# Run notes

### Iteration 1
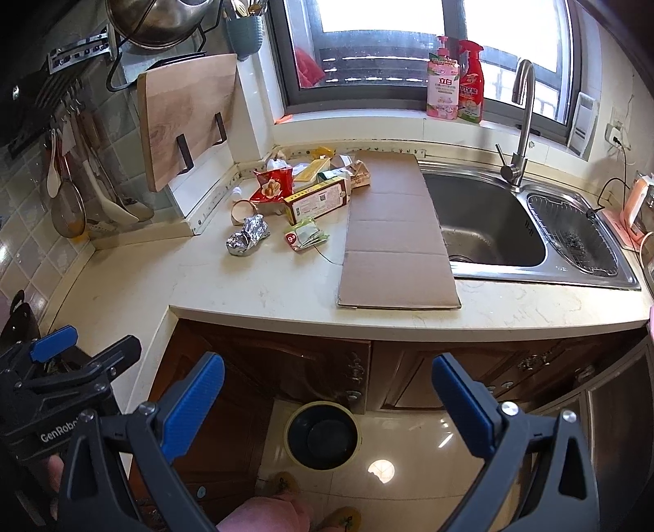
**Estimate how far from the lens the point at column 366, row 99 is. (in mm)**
618

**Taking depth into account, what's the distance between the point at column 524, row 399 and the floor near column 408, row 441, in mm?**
501

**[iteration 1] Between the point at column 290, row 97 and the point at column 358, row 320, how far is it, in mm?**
765

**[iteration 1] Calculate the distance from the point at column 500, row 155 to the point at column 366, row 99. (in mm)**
429


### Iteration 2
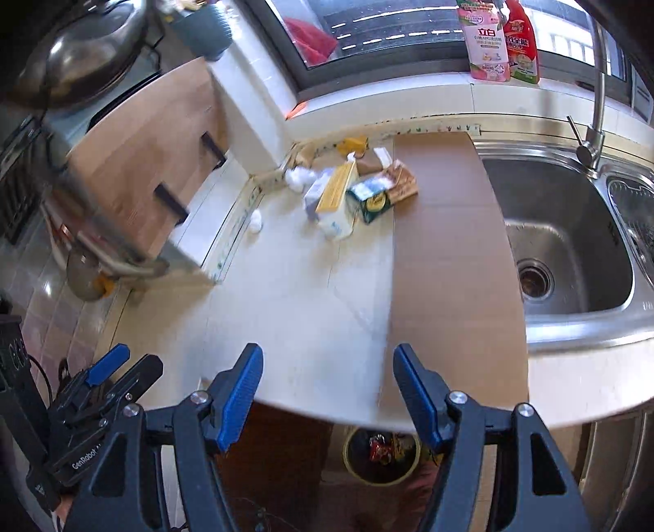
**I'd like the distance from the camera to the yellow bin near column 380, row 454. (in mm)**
751

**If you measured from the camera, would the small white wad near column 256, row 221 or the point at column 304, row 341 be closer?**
point at column 304, row 341

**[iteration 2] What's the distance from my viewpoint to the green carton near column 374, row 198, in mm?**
354

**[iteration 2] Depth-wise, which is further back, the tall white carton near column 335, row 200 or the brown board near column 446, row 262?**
tall white carton

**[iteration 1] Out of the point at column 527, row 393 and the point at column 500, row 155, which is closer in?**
point at column 500, row 155

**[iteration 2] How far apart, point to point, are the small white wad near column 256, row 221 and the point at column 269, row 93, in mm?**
308

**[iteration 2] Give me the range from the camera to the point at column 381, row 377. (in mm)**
256

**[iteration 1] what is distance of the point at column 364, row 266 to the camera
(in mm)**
357

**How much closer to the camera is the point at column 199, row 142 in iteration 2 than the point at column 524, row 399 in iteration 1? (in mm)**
331

